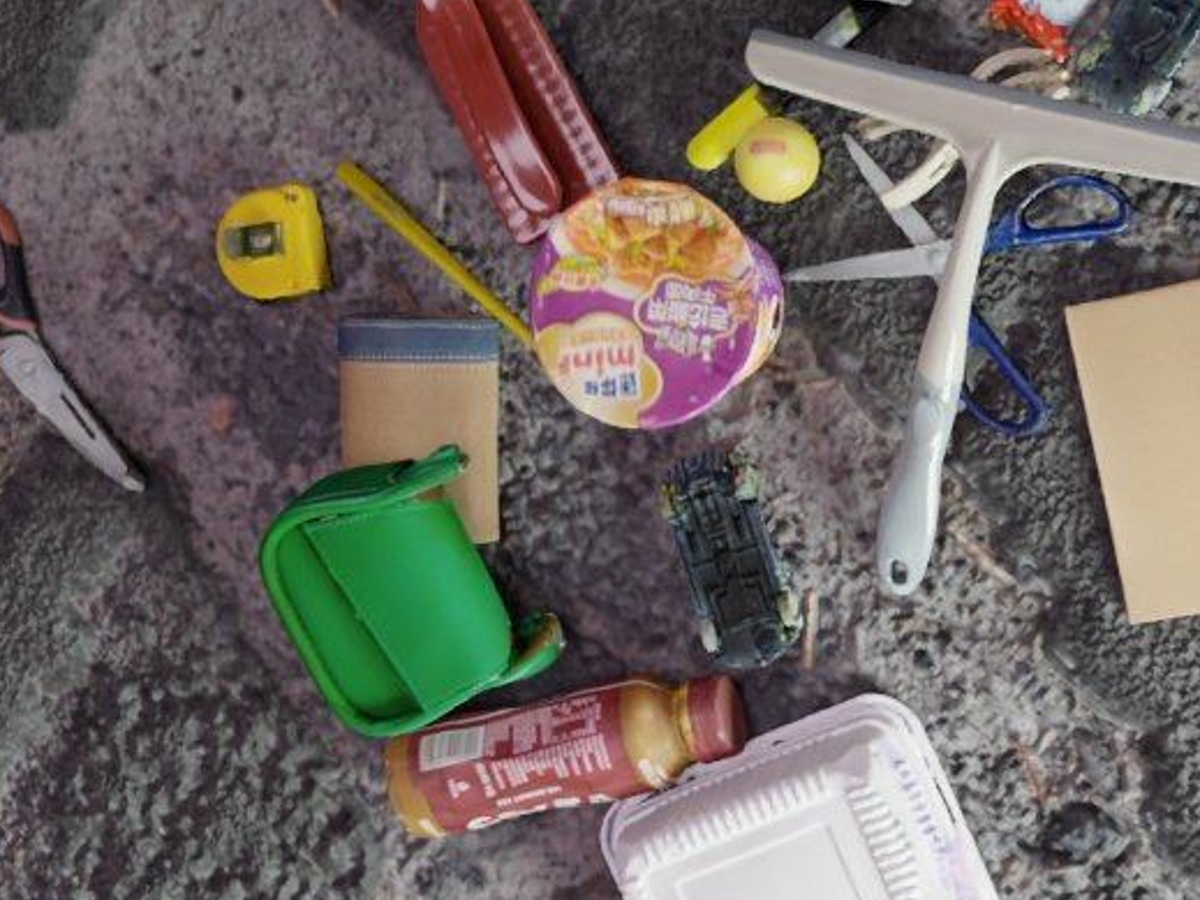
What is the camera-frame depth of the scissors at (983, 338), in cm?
99.3
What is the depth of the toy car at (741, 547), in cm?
101.8
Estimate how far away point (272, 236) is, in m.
1.08
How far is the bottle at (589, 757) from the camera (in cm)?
102.9
